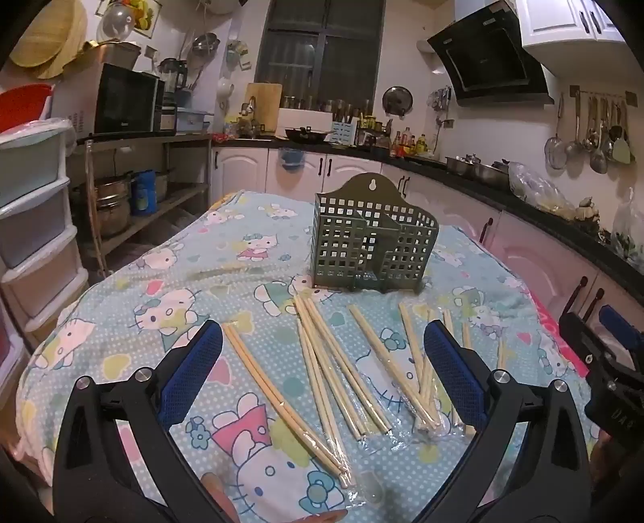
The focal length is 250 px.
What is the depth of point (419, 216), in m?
0.383
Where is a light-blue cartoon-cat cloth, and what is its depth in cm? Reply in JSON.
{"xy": [238, 264], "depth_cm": 37.4}
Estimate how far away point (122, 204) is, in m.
0.682
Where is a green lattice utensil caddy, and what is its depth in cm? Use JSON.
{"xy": [372, 240], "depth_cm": 34.0}
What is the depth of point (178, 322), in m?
0.239
